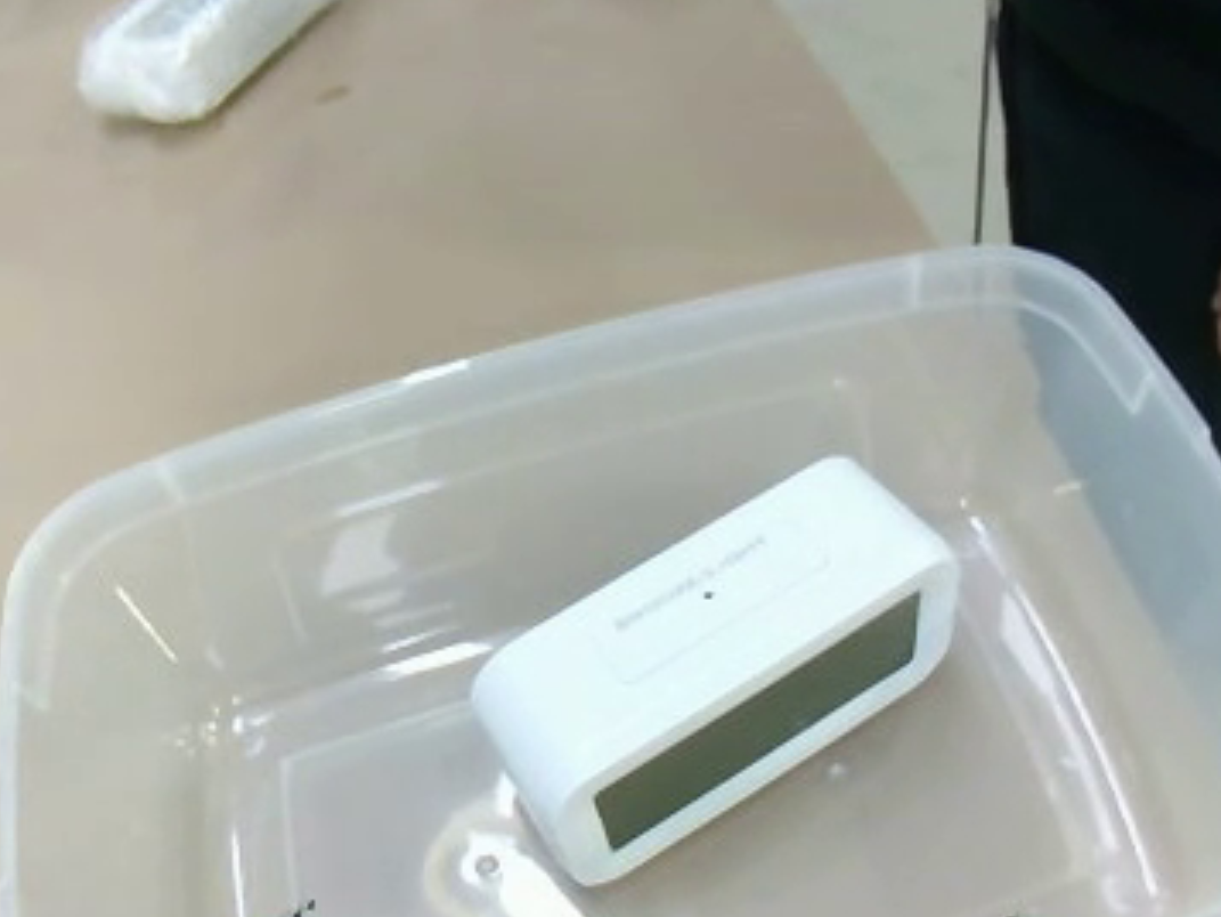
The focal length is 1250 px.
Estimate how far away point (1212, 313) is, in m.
0.639
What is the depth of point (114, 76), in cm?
58.8
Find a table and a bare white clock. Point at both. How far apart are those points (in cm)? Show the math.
Table: at (8, 265), depth ≈ 57.7 cm
Bare white clock: at (716, 665), depth ≈ 31.9 cm
Gap across the image ≈ 38.2 cm
Depth gap = 57.7 - 31.9 = 25.8 cm
Distance = √(gap across the image² + depth gap²) = √(38.2² + 25.8²) = 46.1 cm
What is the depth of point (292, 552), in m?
0.371
